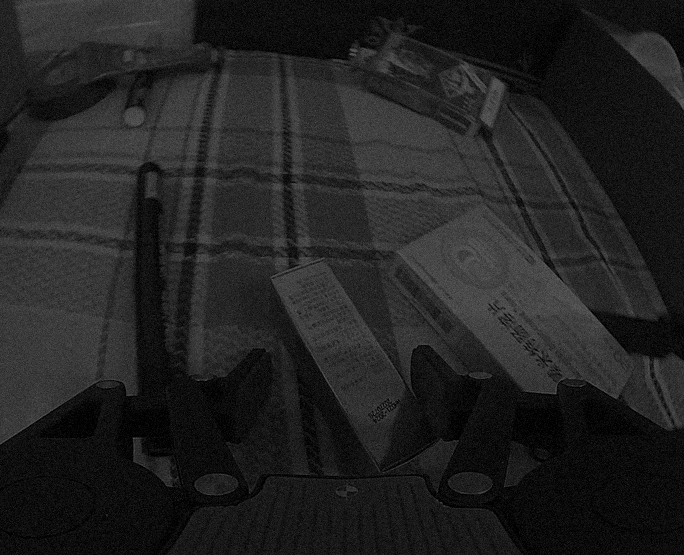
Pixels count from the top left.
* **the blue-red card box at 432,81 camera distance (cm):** 29.2
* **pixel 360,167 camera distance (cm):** 24.7
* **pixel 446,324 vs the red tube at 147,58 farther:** red tube at 147,58
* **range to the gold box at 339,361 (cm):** 14.3
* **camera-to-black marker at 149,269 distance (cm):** 16.5
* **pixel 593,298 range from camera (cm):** 22.6
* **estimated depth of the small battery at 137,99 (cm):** 22.9
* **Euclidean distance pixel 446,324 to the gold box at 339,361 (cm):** 6.1
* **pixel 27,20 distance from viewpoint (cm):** 28.0
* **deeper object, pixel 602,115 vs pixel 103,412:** pixel 602,115
